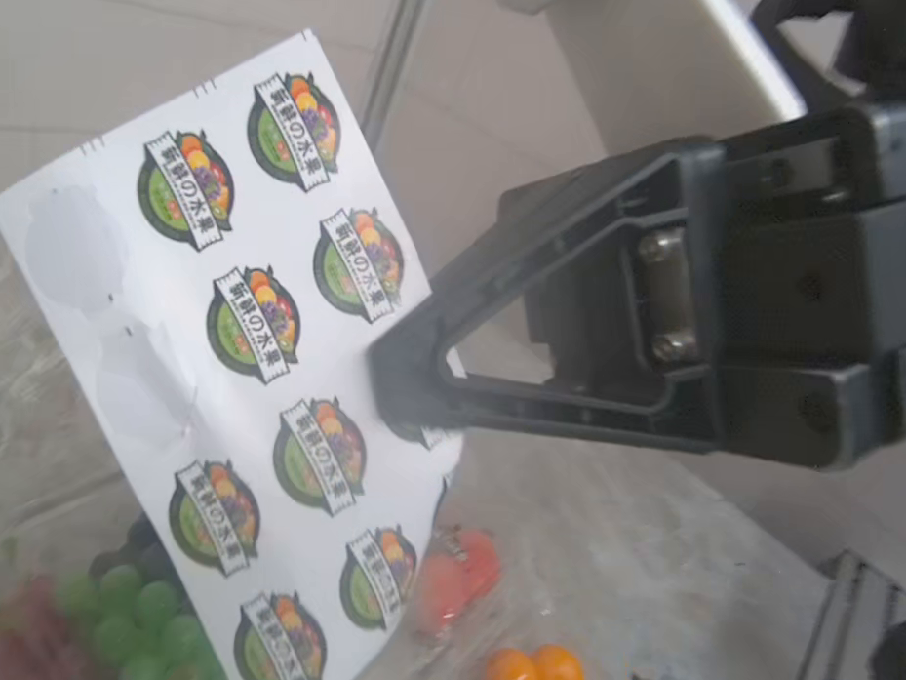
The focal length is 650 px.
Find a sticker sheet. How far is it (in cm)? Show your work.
Pixel: (211, 245)
Edges: (147, 112), (401, 614)
Apparent span = √((401 − 147)² + (614 − 112)²) = 563 px
Physical span ≈ 11.9 cm
Distance = focal length × physical span / apparent span = 650 × 11.9 / 563 = 13.7 cm
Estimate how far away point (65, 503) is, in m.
0.385
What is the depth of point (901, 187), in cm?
13.0
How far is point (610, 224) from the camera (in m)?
0.149
